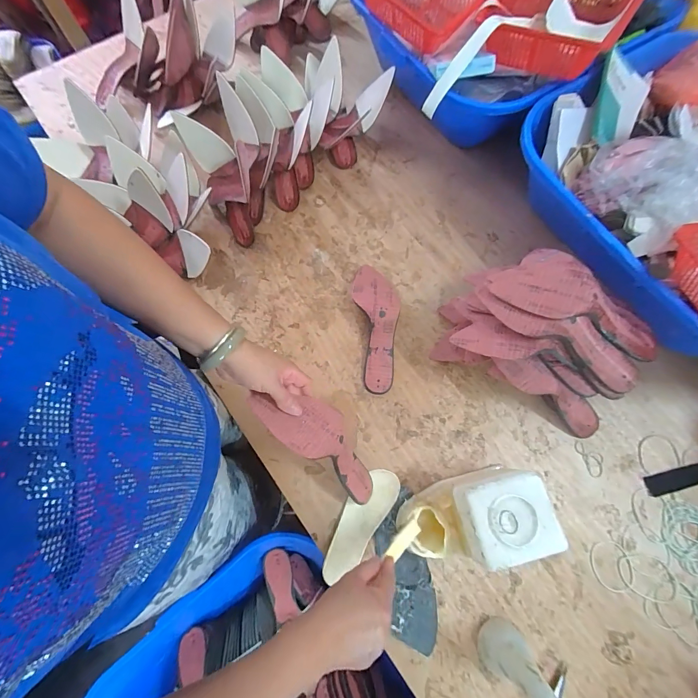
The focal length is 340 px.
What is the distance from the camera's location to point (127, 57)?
2.600 feet

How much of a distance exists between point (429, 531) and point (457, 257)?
52.1cm

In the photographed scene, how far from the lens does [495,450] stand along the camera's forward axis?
0.596 meters

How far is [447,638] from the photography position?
20.02 inches

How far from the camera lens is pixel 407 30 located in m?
0.684

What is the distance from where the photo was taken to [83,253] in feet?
1.093

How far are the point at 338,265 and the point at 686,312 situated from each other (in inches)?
22.31

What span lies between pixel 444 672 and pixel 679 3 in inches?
52.40

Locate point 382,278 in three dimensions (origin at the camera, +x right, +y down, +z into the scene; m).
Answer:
(0.067, -0.142, 0.684)

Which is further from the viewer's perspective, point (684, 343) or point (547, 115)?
point (547, 115)

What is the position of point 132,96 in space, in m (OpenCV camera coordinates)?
(-0.544, -0.634, 0.857)

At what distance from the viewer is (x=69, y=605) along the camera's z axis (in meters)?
0.184

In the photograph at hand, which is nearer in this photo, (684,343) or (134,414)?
(134,414)

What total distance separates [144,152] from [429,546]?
91.6 cm

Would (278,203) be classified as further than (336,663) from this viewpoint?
Yes

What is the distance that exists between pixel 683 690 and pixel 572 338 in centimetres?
52.7

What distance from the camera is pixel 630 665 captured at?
19.66 inches

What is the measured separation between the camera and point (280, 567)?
0.669 m

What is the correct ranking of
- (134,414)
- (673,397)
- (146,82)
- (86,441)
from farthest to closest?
1. (146,82)
2. (673,397)
3. (134,414)
4. (86,441)

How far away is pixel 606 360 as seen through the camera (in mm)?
497

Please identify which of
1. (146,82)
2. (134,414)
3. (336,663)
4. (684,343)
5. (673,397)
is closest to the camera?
(134,414)

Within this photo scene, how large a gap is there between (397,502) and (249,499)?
0.300 metres

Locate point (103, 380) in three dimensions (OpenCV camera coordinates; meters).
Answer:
(-0.158, 0.020, 0.219)
